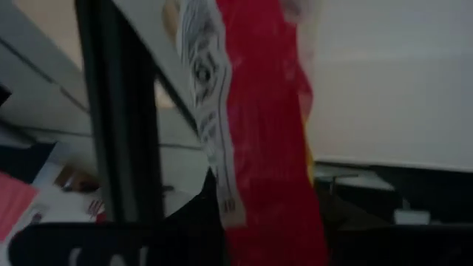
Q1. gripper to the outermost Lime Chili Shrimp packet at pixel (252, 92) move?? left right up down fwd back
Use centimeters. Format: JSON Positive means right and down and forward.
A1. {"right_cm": -1, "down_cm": -4, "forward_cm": -3}

